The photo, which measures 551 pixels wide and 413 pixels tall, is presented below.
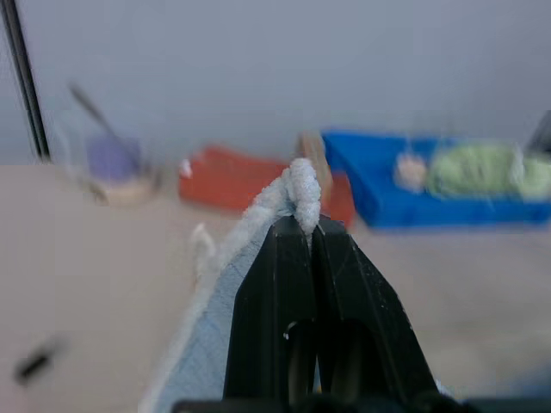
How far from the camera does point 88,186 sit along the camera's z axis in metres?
0.452

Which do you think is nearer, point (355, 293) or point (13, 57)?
point (355, 293)

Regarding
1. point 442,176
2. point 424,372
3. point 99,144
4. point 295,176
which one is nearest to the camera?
point 424,372

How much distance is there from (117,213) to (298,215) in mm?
390

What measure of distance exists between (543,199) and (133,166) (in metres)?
0.595

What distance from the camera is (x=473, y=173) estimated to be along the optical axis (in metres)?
0.526

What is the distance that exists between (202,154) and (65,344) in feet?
0.912

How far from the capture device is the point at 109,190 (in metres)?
0.435

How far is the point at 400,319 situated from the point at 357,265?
1.4cm

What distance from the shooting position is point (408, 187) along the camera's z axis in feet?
1.914

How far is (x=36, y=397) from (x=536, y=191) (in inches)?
25.14

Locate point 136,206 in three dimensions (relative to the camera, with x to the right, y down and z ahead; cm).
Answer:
(-18.1, -0.3, 44.1)

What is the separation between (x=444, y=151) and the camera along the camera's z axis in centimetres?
57.3

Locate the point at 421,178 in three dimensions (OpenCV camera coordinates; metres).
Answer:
(0.248, -0.052, 0.571)

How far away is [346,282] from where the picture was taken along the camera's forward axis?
65mm

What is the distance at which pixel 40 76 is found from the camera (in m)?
0.591

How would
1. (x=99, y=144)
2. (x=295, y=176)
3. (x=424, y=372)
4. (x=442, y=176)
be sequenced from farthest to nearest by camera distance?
1. (x=442, y=176)
2. (x=99, y=144)
3. (x=295, y=176)
4. (x=424, y=372)

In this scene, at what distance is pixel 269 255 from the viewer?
0.071 metres

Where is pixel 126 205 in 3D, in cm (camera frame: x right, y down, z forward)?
(-19.4, -0.5, 44.2)

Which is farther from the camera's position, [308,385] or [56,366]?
[56,366]

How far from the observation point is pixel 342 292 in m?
0.063

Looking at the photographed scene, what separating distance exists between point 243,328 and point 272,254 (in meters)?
0.017
